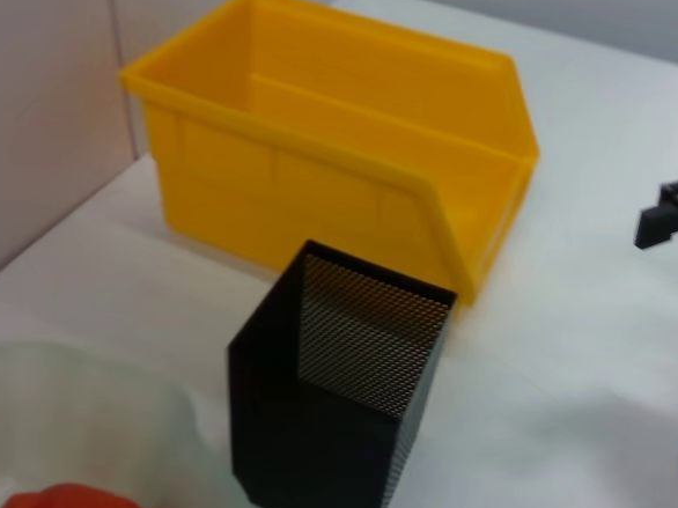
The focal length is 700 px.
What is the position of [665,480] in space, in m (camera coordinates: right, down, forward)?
(0.164, 0.114, 0.360)

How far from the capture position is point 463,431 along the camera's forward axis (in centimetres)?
37.3

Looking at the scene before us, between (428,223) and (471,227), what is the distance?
5.15 inches

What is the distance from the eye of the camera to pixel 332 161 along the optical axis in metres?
0.357

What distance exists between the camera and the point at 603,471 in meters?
0.361

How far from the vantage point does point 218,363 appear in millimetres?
395

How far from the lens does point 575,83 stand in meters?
0.653

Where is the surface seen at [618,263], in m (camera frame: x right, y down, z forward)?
(0.187, 0.006, 0.479)

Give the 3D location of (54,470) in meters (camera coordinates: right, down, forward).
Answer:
(-0.133, 0.101, 0.330)

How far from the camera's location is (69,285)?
430 mm

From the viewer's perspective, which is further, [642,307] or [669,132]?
[669,132]

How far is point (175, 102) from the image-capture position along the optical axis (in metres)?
0.378

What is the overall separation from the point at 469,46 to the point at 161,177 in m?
0.205

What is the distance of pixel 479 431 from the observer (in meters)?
0.373

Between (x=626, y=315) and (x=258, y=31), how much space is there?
30.4 cm

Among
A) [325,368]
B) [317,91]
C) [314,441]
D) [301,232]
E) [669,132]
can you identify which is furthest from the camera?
[669,132]

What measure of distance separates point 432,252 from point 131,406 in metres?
0.168

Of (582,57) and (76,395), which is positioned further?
(582,57)

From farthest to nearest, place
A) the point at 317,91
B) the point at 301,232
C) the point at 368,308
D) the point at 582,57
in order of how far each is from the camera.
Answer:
1. the point at 582,57
2. the point at 317,91
3. the point at 301,232
4. the point at 368,308

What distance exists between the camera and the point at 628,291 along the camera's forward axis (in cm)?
45.9

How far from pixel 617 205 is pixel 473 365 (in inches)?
7.91

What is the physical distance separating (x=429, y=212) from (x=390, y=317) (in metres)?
0.062

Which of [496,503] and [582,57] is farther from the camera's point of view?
[582,57]
